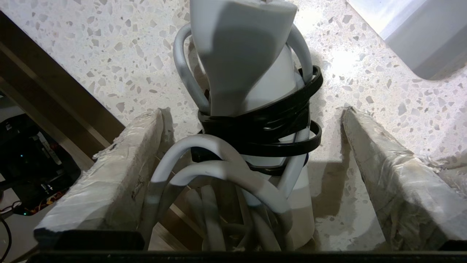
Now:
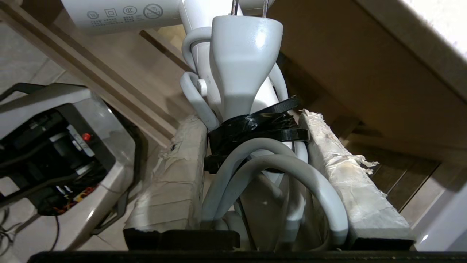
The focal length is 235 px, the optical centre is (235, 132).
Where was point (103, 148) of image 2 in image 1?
[70, 157]
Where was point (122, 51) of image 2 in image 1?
hidden
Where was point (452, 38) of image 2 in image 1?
out of view
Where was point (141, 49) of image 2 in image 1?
hidden
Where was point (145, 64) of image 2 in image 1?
hidden
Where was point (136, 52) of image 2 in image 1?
hidden
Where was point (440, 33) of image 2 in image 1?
out of view
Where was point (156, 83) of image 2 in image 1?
hidden
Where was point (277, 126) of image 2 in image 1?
on the gripper
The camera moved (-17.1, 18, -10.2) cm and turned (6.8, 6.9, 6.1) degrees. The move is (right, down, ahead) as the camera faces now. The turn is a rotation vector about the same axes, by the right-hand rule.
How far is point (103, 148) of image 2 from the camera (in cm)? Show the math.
Match in image 1: (70, 157)
Lens distortion: small
With the camera's turn undone = (70, 157) rotated by (-6.8, -6.9, -6.1) degrees = (24, 211)
Parallax in x = 24 - 103 = -79 px
Pixels from centre = 24 - 235 = -211 px
Depth = (focal length * move right - pixels from centre * move ahead) / parallax = (235 * (-17.1) - (-211) * (-10.2)) / (-79) = (-4018.5 - 2152.2) / (-79) = -6170.7 / (-79) = 78.1 cm
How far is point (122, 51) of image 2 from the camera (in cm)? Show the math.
Match in image 1: hidden, so can't triangulate
Depth by eye ~ 73.2 cm
